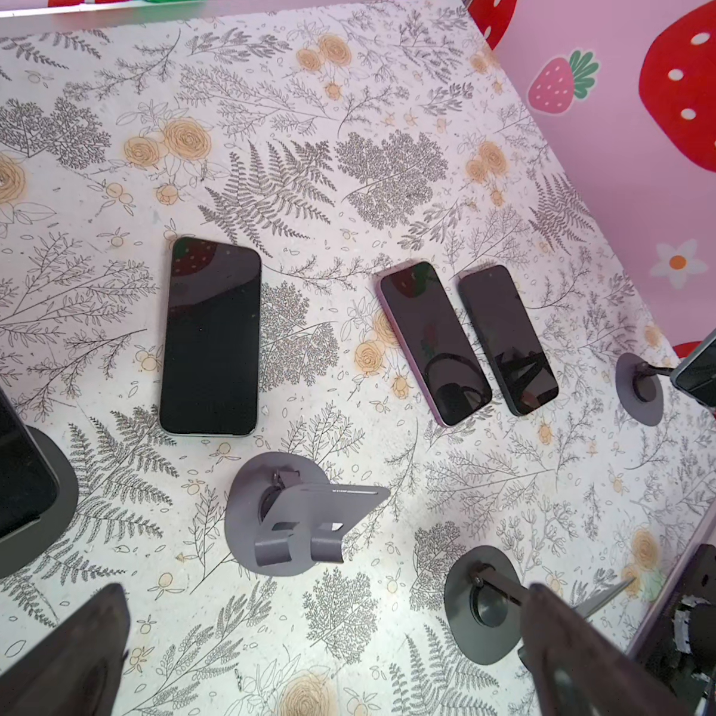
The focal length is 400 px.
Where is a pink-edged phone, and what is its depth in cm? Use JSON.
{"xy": [410, 292], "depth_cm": 37.0}
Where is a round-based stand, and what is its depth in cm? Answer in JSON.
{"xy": [481, 613], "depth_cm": 32.8}
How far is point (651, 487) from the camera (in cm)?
43.4
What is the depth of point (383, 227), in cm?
39.1
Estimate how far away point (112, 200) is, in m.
0.305
